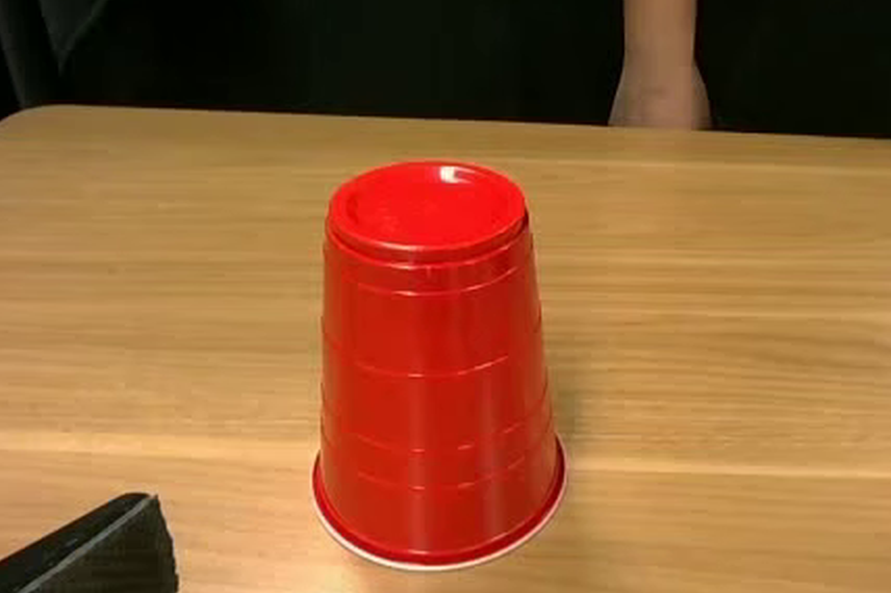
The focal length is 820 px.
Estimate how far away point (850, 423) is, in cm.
33.9
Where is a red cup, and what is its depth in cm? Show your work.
Position in the image: (442, 458)
Edge pixels: (438, 163), (438, 566)
Size in pixels = 566 − 163 = 403 px
Actual size ≈ 13.4 cm
Distance from the camera = focal length × actual size / size in pixels = 820 × 13.4 / 403 = 27.3 cm
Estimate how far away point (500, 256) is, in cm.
23.6
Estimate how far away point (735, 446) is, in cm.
32.5
